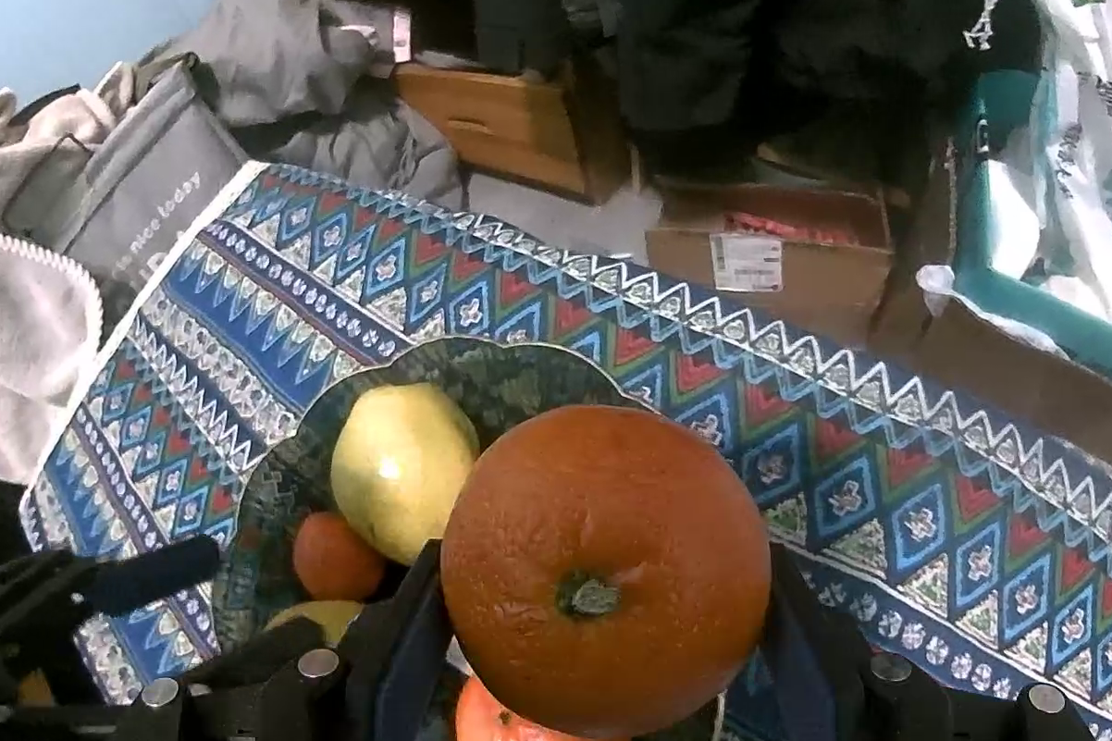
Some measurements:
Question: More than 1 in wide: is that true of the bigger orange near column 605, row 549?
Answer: yep

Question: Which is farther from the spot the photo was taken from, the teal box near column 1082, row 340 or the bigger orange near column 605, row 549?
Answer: the teal box

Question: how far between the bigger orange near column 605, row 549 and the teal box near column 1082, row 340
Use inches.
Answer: ~14.8 in

